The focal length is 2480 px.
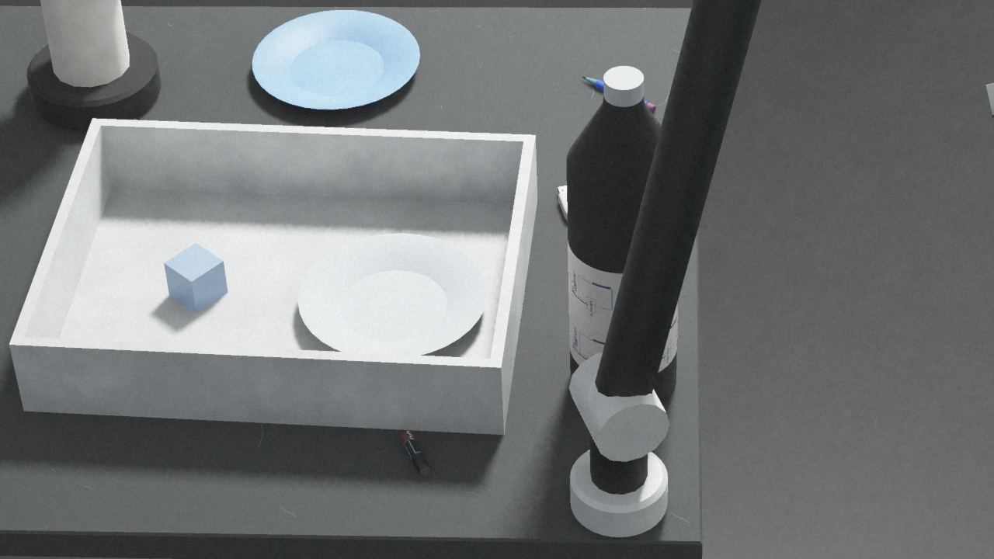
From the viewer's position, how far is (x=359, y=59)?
2.40m

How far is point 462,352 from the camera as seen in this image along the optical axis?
2.08m

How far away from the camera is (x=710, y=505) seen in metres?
2.94

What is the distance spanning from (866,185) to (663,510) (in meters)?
1.53

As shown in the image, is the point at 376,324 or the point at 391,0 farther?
the point at 391,0

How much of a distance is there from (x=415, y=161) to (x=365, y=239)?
90 mm

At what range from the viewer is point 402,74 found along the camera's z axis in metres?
2.36

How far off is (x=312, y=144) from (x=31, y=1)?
168.8 centimetres

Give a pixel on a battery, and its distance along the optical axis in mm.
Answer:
(415, 453), 1983 mm

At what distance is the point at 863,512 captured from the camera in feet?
9.58

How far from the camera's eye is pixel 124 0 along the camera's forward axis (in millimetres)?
3770

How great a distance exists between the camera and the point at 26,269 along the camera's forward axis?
218.6 cm

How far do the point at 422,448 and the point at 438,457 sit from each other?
17 mm

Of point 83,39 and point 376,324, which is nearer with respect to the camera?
point 376,324

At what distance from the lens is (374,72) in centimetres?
238.2

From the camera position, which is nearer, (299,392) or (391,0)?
(299,392)

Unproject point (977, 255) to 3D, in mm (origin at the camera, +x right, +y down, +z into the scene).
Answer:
(633, -32, 3261)

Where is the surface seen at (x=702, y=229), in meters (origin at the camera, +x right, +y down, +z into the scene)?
(0.275, -0.067, 3.319)
